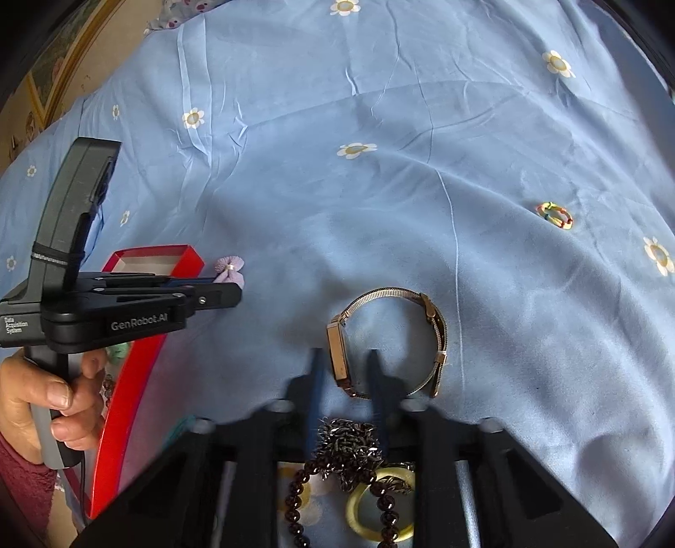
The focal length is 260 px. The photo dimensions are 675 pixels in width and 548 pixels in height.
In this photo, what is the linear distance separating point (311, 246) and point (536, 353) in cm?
15.7

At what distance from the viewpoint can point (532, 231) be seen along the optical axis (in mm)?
132

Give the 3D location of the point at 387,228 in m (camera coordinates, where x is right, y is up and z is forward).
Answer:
(0.030, 0.041, 0.169)

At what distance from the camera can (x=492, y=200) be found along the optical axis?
155 mm

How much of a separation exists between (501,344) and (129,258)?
0.412 metres

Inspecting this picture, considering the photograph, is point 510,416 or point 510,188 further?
point 510,188

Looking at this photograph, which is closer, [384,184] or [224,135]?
[384,184]

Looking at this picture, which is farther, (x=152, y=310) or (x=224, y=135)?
(x=224, y=135)

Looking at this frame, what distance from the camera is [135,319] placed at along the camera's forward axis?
9.3cm

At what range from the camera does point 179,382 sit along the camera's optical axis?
156 mm

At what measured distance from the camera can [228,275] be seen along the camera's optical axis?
0.648 feet

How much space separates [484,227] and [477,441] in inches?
5.31

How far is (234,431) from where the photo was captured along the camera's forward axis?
6.6 cm

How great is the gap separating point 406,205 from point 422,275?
66 mm

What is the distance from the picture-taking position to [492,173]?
0.188 m

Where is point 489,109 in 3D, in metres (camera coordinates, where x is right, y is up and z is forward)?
(0.175, 0.215, 0.217)

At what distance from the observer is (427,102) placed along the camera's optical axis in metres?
0.248

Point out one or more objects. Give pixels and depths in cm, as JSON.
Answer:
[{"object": "watch", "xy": [340, 354], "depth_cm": 11.8}]
